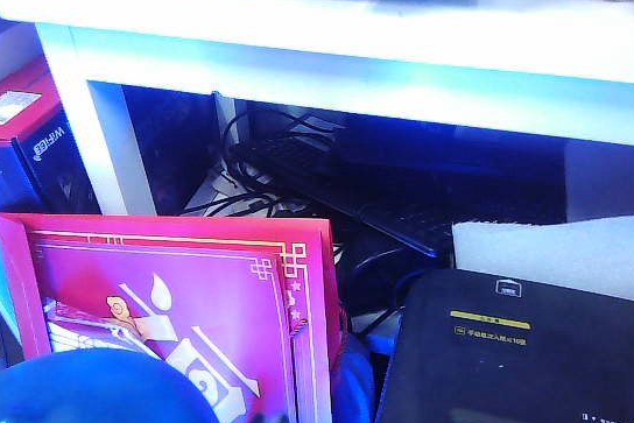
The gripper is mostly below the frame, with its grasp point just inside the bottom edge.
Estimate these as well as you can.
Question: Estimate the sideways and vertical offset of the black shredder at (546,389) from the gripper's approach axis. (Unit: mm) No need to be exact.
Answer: 187 right / 265 down

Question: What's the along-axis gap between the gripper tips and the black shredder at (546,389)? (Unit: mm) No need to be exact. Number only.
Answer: 232

